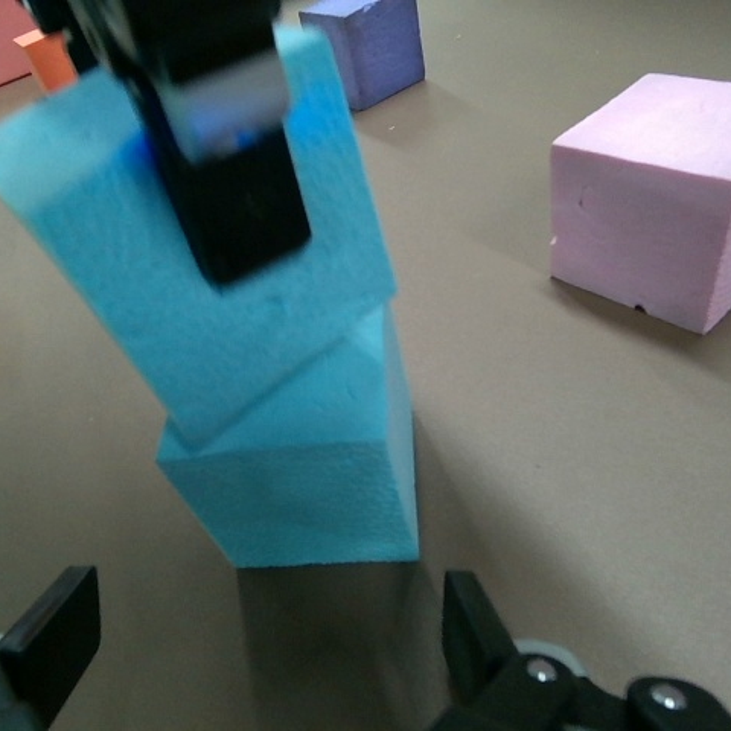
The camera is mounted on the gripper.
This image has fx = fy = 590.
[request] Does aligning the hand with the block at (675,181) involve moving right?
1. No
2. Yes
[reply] 2
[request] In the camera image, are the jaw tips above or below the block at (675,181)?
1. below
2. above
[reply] 1
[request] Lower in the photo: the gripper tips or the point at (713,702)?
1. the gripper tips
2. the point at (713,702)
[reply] 2
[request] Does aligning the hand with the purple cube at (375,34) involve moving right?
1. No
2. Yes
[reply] 2
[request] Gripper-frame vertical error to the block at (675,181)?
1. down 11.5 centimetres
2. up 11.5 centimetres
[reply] 2
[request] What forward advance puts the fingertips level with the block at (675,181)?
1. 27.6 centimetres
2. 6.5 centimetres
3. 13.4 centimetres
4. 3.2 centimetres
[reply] 4
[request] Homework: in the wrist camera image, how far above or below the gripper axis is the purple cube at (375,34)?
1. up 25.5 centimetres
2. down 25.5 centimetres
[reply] 1
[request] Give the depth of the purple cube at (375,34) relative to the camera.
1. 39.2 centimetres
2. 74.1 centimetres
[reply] 1
